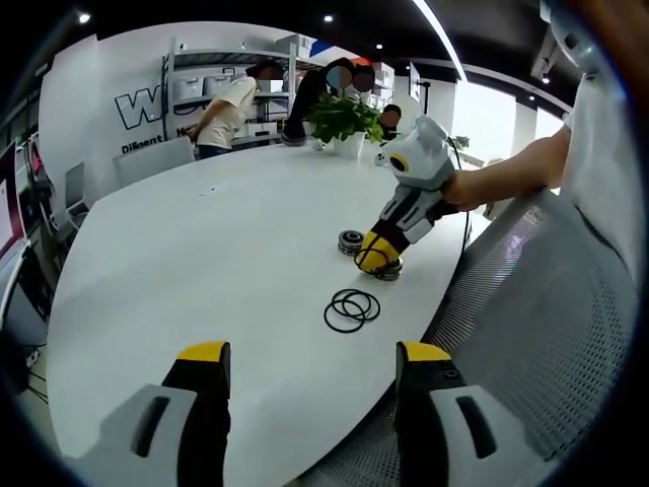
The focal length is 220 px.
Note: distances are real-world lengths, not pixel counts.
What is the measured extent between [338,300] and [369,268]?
58mm

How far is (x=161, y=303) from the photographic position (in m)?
0.21

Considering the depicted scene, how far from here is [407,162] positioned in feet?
0.71

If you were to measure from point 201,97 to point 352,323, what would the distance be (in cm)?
229.0

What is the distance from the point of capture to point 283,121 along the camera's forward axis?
2.57m

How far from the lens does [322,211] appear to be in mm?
426

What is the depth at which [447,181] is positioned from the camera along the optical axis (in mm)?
224

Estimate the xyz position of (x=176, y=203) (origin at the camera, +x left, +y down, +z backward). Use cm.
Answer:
(38.2, -11.9, -46.5)

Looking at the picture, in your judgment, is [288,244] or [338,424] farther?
[288,244]

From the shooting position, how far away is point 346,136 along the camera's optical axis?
83.6 cm

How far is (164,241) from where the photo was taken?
31.8 cm

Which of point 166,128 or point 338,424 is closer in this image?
point 338,424

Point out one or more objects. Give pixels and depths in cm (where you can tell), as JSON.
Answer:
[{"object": "grey mesh chair", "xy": [527, 305]}, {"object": "rings", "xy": [352, 307]}, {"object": "plant", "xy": [345, 116], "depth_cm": 77.8}]

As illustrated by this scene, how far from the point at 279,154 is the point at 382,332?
0.94 metres

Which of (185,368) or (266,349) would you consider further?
(266,349)

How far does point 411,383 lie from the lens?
0.07m

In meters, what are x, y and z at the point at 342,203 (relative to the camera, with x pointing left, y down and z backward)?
(-0.046, -0.100, -0.466)

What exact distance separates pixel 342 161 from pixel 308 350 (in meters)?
0.79
